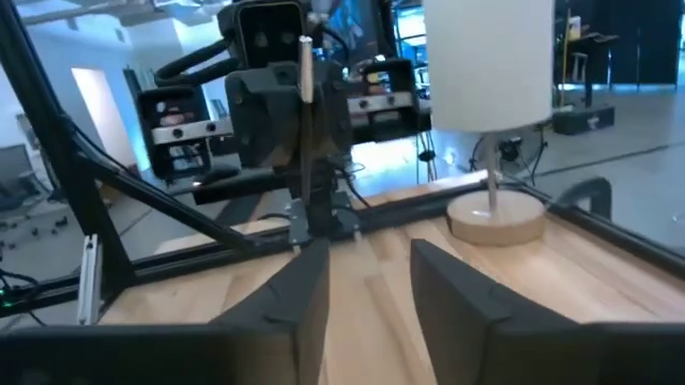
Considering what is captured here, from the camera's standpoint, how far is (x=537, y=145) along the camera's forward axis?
285.3cm

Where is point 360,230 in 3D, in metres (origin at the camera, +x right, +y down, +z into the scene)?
(0.035, 0.064, 0.609)

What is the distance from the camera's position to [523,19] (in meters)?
0.400

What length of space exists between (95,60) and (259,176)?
454.9 cm

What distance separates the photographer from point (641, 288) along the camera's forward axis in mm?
367

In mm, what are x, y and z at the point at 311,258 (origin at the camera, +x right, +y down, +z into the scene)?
(-7, 16, 88)

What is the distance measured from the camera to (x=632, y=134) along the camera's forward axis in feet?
11.109

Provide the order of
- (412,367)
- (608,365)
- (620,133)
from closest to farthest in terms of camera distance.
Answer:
(608,365)
(412,367)
(620,133)

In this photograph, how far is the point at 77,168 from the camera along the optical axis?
522 mm

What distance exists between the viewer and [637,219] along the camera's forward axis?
2.011m

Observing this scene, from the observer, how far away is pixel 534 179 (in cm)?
283.0

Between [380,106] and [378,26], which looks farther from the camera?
[378,26]

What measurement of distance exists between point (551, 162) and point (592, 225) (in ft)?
10.119

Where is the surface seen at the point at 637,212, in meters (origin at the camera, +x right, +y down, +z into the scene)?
(1.801, 0.110, 2.083)

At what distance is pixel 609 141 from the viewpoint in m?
3.287

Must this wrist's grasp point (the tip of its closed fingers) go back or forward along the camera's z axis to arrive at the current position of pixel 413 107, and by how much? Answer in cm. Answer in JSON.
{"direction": "forward", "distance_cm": 13.5}

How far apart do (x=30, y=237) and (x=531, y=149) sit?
4904 mm

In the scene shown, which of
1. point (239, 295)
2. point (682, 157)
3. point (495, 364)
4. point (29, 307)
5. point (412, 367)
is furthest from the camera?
point (682, 157)

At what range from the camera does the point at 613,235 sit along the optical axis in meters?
0.446

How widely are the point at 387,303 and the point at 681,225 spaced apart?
7.579 feet

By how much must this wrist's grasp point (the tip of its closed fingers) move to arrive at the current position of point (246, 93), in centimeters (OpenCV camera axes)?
(-6.4, -7.6, 9.0)

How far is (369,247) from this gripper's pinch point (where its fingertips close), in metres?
0.458

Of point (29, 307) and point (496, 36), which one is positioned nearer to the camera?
point (496, 36)

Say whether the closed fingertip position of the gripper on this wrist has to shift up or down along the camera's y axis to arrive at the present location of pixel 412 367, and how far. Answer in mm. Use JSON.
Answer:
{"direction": "down", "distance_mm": 146}

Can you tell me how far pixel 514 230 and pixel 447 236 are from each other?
0.319 feet

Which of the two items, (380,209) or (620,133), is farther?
(620,133)

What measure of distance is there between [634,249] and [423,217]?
0.957 feet
